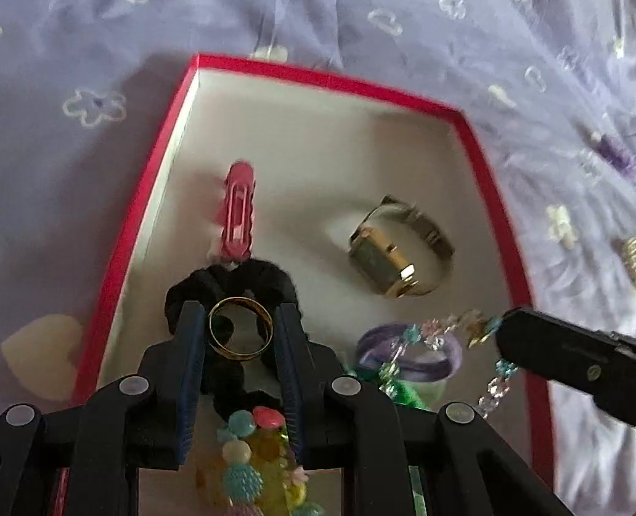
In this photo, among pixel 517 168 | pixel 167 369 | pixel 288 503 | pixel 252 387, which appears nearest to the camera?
pixel 167 369

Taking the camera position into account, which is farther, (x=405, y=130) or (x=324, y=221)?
(x=405, y=130)

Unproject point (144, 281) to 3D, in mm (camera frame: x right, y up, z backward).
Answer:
(-78, -12, -160)

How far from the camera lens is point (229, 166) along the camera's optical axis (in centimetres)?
21.0

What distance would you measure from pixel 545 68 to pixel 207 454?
1.933 ft

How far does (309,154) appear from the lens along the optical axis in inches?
9.14

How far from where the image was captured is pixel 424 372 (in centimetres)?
16.4

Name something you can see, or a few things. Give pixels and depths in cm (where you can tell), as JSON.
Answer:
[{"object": "red-edged box", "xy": [127, 244], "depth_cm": 14.7}, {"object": "pastel bead chain", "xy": [503, 370]}, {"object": "thin gold ring", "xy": [241, 329]}, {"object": "black scrunchie", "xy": [228, 290], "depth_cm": 15.7}]

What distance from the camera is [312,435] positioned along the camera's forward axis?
0.245 feet

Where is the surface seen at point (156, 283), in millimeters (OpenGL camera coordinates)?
(-72, -13, -162)

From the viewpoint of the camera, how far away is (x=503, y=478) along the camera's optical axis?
0.060m

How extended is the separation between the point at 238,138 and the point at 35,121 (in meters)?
0.129

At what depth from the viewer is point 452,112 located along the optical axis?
273 mm

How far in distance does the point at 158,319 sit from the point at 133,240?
0.121ft

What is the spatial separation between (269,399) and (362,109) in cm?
21.5

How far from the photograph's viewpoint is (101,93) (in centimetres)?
19.5

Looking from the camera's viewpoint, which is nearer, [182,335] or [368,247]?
[182,335]

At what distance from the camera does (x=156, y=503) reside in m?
0.114
